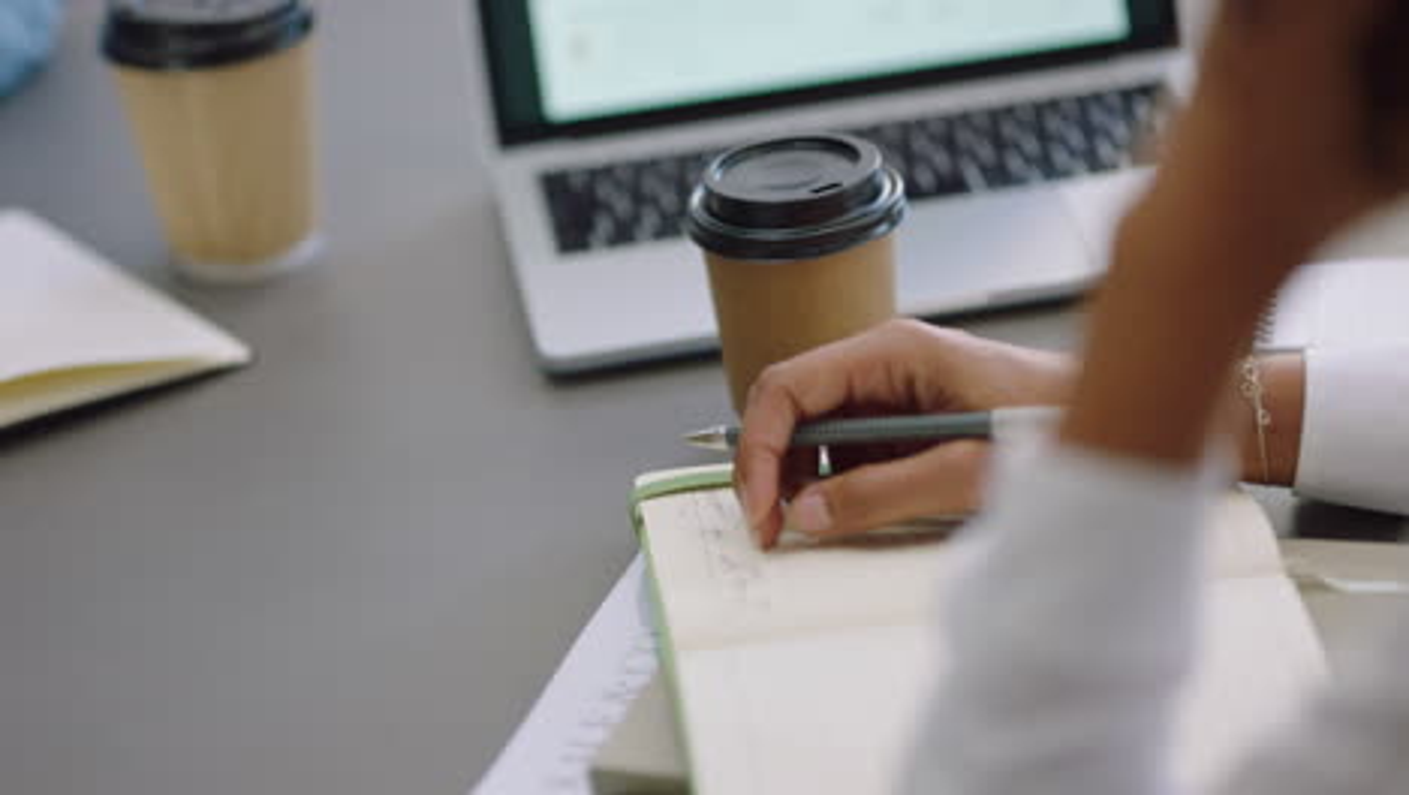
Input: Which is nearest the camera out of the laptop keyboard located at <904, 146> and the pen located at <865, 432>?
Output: the pen
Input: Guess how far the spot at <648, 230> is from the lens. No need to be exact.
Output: ~1.3 m
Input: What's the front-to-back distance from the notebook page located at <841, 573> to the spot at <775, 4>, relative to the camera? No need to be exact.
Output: ~0.3 m
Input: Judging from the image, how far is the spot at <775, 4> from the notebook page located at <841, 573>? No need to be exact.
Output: ~0.4 m
